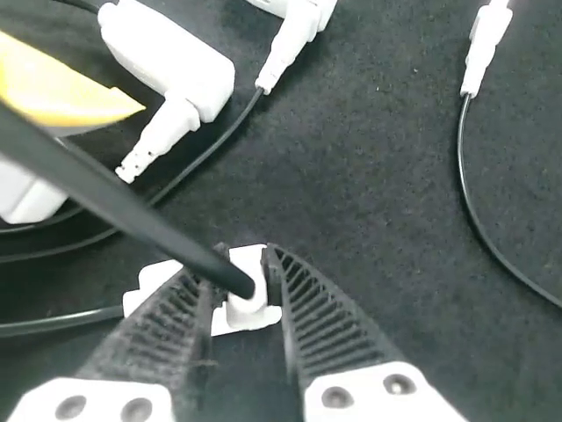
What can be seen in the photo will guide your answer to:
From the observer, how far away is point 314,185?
0.578ft

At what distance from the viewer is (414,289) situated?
0.174 metres

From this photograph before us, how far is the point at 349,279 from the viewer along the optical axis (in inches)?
6.72

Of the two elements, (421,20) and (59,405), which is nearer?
(59,405)

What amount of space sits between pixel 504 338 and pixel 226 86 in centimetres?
16.0

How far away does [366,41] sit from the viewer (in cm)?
19.3

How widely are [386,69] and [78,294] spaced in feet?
0.549

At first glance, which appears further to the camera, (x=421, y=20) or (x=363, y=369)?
(x=421, y=20)

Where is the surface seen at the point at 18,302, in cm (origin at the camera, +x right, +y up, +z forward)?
(-9.8, -3.7, 15.2)

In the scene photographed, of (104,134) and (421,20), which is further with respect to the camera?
(421,20)

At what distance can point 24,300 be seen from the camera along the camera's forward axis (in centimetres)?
15.2

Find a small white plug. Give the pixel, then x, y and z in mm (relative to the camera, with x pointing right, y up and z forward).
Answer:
(250, 309), at (-8, -31, 118)

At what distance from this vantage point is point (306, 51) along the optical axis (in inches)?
7.40

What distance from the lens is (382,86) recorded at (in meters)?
0.190

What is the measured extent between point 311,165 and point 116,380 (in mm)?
122

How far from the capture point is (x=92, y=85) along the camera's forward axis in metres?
0.132

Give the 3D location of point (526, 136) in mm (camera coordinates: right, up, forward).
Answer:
(122, 33, 196)

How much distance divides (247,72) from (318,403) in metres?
0.146
